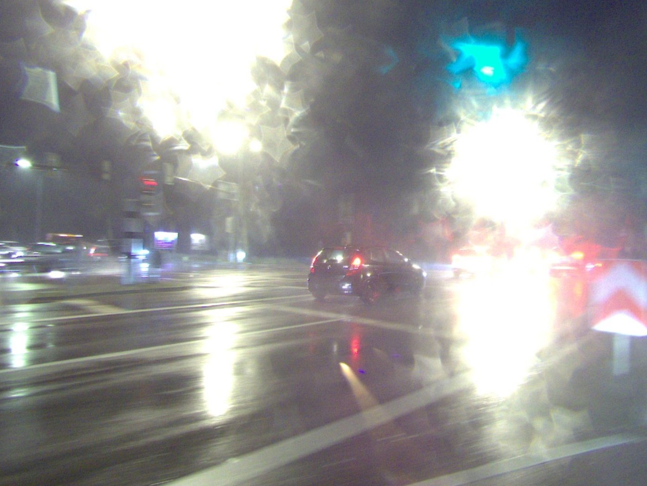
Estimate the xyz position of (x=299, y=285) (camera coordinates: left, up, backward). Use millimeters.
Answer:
(591, -992, -11097)

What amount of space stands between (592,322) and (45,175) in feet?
88.7

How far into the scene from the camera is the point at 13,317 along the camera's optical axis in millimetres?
7760

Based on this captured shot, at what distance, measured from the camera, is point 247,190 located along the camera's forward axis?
45466 millimetres

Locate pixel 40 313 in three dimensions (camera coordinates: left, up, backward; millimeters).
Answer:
(5295, -1272, -8274)

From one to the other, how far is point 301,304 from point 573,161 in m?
6.35

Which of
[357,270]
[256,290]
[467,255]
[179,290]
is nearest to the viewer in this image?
[357,270]

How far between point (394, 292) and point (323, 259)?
117 inches

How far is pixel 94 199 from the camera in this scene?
183 ft

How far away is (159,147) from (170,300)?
5684mm

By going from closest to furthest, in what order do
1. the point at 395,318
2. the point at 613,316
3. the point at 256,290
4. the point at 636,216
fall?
the point at 613,316, the point at 395,318, the point at 256,290, the point at 636,216

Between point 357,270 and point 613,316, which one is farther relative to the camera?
point 357,270

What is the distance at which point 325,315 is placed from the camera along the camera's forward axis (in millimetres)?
9102

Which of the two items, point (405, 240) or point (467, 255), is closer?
point (405, 240)

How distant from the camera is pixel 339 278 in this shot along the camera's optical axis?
1076 centimetres

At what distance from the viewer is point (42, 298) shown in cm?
1066

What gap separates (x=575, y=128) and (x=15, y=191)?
75.6 m

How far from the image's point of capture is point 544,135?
17.7 feet

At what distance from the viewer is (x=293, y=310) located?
376 inches

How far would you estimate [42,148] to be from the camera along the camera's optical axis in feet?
80.4

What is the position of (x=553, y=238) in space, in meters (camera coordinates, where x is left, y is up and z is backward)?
(-2.63, 0.05, -5.38)

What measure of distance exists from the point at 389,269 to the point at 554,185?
6.85 metres

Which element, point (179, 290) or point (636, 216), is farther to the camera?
point (636, 216)
